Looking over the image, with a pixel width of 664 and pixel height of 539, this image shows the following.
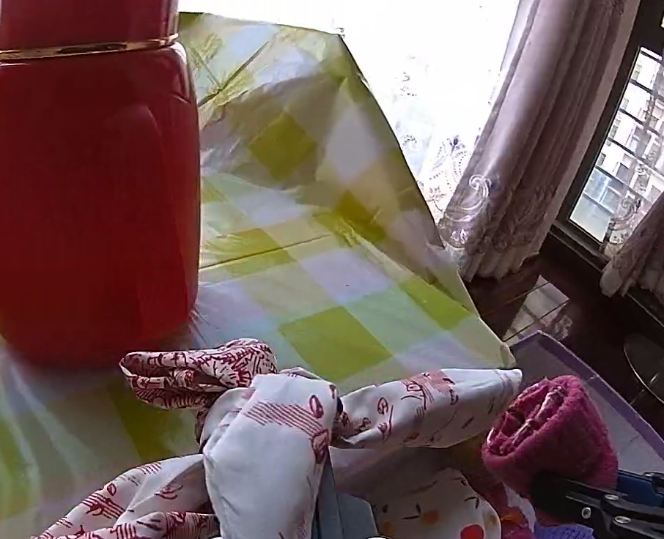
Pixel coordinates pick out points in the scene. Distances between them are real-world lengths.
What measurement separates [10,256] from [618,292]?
6.880 ft

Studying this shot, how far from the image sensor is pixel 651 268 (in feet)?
5.479

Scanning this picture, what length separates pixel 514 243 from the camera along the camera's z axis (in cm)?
143.3

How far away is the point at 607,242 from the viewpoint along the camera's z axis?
5.973 ft

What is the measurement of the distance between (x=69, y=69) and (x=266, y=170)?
0.304m

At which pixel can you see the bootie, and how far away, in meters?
(550, 437), 0.170 meters

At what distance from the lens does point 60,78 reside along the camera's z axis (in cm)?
14.7

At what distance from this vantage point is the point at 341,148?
41.1cm

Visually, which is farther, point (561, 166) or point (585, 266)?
point (585, 266)

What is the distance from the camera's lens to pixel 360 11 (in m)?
0.831

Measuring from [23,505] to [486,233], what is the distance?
1.338m

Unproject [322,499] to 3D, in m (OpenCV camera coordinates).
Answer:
(-0.001, 0.047, 0.084)

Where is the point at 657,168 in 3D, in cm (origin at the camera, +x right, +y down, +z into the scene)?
(141.2, -49.9, 156.4)

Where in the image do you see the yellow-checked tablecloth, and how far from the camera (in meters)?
(338, 247), 0.379 meters

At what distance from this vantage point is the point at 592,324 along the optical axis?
5.347ft

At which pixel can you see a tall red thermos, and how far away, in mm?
[80, 144], 155 mm

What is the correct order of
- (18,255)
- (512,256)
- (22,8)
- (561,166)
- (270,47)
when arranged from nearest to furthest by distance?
(22,8) < (18,255) < (270,47) < (561,166) < (512,256)

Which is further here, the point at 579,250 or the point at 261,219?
the point at 579,250

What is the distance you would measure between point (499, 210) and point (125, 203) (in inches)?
49.27

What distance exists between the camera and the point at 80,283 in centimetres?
18.6
